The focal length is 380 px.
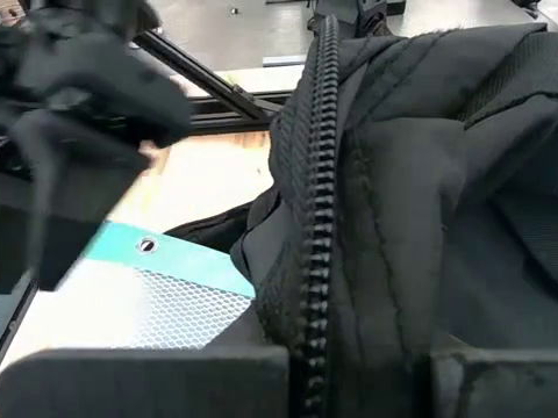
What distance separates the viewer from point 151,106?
16.6 centimetres

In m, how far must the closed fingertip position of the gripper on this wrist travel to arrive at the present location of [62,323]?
0.334

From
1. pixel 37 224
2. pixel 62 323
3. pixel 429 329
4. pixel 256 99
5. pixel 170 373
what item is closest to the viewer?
pixel 170 373

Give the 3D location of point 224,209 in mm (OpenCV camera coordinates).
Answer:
(-62, 1, 435)

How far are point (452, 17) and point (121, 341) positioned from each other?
2586 millimetres

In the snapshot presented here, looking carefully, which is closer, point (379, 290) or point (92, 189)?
point (379, 290)

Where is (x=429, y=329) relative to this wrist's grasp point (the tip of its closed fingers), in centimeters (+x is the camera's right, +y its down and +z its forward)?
(1.5, 0.2, -4.5)

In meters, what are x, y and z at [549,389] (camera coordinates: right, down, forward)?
(0.025, 0.017, 0.034)

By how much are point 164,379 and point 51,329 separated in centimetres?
38.4

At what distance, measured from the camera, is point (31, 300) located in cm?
36.8

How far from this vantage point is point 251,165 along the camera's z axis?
48.1 cm

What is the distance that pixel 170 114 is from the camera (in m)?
0.171

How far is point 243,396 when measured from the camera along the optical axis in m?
0.034

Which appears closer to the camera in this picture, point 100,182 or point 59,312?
point 100,182

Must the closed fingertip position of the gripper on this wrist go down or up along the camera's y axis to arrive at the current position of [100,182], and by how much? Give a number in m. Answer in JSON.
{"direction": "up", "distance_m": 0.031}

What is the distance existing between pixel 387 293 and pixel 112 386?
0.176ft

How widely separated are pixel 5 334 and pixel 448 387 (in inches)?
16.06

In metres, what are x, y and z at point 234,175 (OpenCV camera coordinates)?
(-0.056, -0.041, 0.471)

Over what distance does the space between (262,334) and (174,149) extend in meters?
0.483

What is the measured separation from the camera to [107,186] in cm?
17.3

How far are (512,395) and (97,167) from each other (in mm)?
174

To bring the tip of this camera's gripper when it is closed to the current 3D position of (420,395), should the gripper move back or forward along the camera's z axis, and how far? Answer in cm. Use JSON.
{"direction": "back", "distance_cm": 6.4}

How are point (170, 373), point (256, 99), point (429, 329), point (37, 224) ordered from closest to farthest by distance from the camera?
point (170, 373)
point (429, 329)
point (37, 224)
point (256, 99)

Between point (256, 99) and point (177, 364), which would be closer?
point (177, 364)

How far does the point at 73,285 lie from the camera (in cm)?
37.7

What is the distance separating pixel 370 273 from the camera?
3.04 inches

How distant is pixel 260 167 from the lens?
1.562 feet
